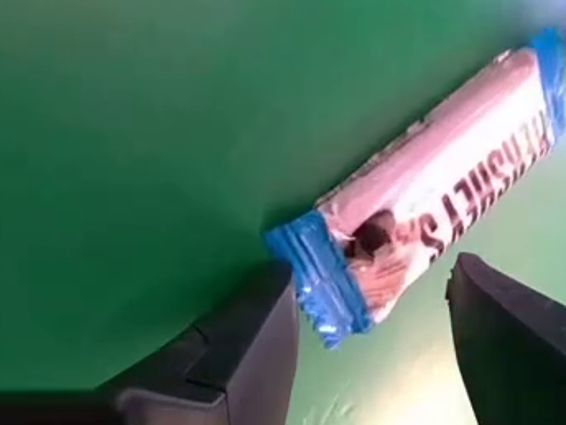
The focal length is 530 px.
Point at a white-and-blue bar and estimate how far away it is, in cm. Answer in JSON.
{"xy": [433, 196], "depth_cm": 11.0}
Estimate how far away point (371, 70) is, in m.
0.108
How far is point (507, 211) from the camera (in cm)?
14.1
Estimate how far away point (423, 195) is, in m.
0.109
